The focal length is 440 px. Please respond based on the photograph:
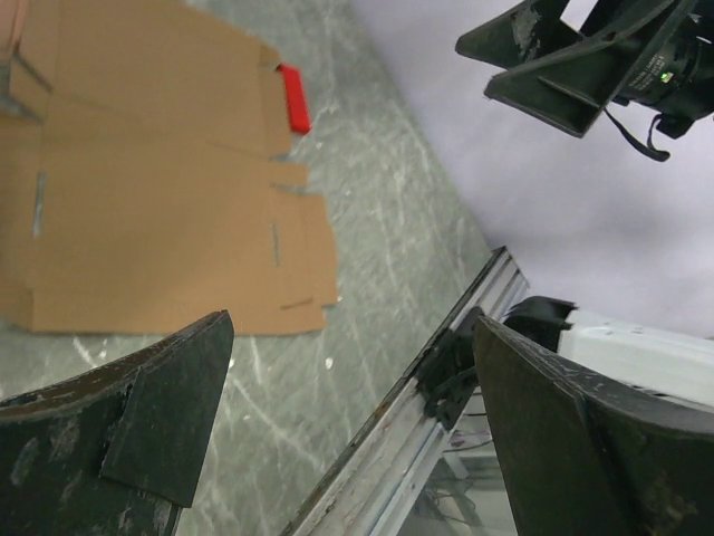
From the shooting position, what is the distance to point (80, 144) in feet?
1.11

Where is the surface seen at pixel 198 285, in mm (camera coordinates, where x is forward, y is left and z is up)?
(368, 133, -12)

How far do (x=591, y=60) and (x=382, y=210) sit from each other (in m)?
0.32

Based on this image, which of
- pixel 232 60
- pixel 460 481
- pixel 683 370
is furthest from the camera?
pixel 460 481

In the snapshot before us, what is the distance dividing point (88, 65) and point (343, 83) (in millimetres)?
337

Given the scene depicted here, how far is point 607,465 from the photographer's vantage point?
74mm

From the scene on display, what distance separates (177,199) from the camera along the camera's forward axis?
38.2 centimetres

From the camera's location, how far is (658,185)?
62.8 cm

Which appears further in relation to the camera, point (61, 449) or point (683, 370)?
point (683, 370)

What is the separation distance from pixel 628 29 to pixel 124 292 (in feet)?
1.28

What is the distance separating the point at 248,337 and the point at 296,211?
154 millimetres

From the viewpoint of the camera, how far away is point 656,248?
2.185ft

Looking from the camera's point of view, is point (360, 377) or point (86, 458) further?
point (360, 377)

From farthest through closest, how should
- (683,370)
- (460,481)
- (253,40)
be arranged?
(460,481), (253,40), (683,370)

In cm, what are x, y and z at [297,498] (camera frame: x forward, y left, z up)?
(36.8, 5.0, -19.3)

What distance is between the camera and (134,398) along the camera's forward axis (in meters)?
0.09

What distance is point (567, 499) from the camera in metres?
0.09

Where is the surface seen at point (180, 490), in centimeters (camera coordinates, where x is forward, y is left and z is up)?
(11.6, 4.7, -5.9)

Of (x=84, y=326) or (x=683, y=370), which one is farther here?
(x=683, y=370)

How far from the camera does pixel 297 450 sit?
38.2 centimetres

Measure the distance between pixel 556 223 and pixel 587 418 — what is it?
72.1 cm

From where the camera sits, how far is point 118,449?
85 mm

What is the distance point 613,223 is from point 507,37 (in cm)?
43.4
